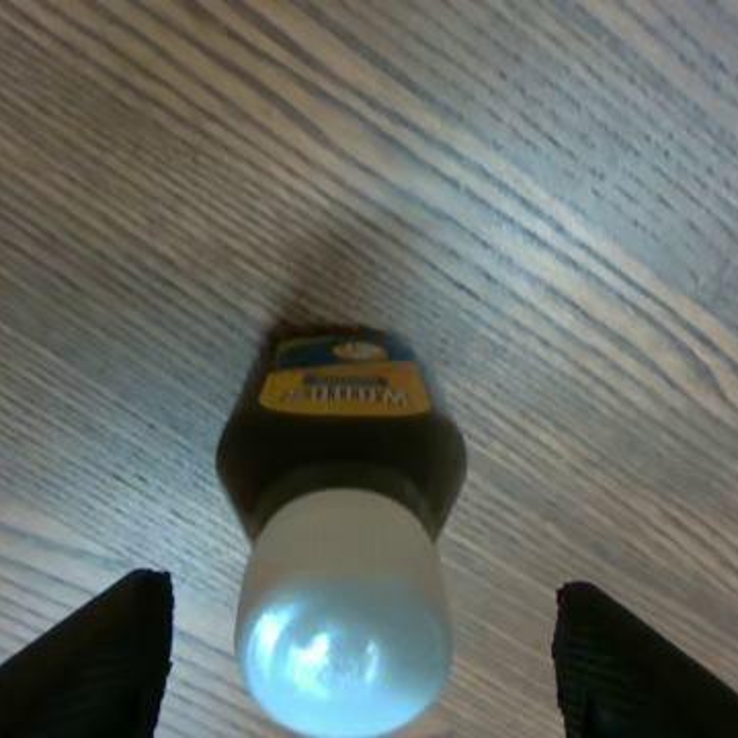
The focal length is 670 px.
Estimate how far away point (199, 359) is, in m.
0.19
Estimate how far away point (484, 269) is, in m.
0.18
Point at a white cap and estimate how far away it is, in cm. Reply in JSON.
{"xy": [343, 618], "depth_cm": 8.4}
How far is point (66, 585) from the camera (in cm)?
21.1
